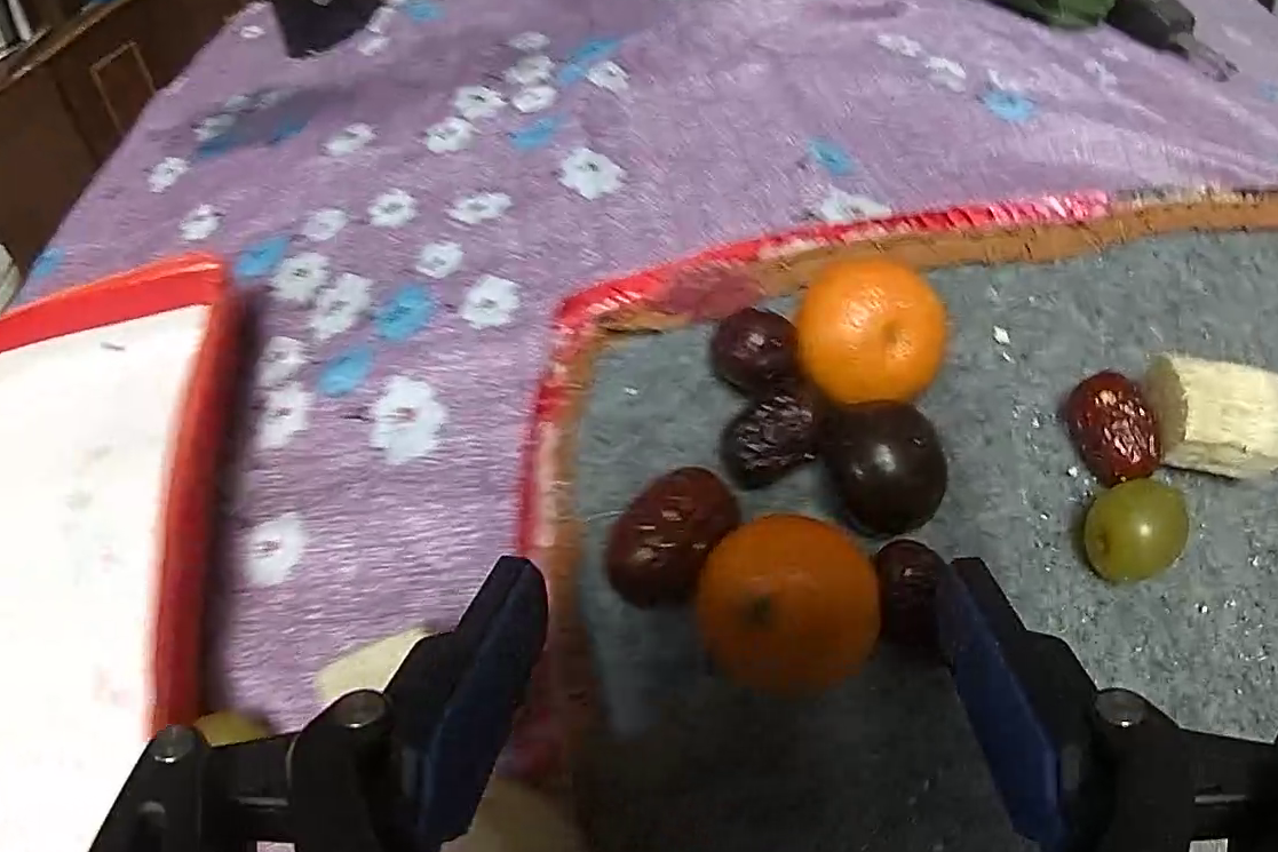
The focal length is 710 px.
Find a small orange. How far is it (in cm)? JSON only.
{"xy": [786, 600], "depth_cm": 11.2}
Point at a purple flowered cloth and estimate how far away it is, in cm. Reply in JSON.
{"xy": [634, 80], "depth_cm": 27.8}
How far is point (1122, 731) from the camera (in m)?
0.067
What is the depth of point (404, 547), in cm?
15.2
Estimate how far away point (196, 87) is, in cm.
31.9
